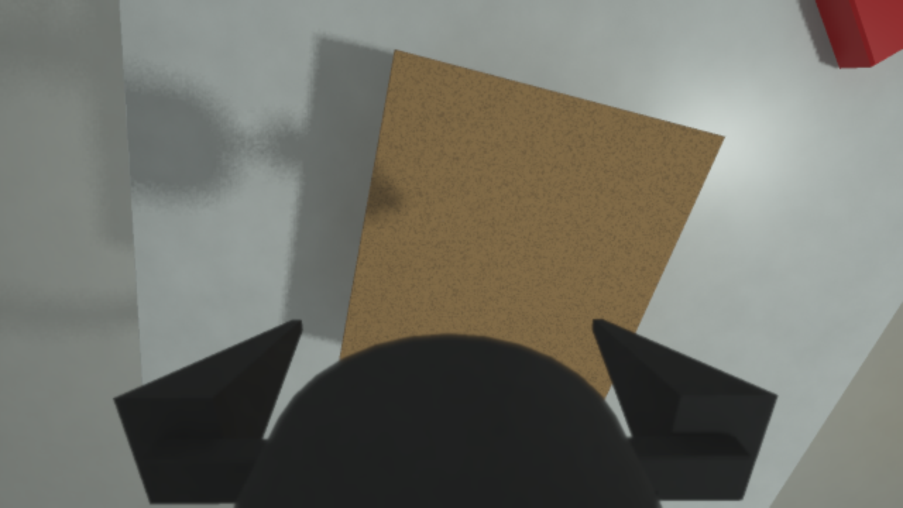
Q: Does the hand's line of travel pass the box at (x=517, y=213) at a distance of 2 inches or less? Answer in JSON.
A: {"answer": true}
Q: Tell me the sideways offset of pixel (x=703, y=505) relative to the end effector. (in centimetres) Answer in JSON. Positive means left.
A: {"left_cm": -24.1}
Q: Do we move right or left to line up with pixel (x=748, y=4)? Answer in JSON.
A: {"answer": "right"}
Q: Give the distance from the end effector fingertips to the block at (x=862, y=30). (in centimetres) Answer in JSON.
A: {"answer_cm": 29.9}
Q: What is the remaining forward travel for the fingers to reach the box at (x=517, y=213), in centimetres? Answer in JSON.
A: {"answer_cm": 10.4}
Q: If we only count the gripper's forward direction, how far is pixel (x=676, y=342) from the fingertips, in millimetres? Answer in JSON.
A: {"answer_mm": 184}
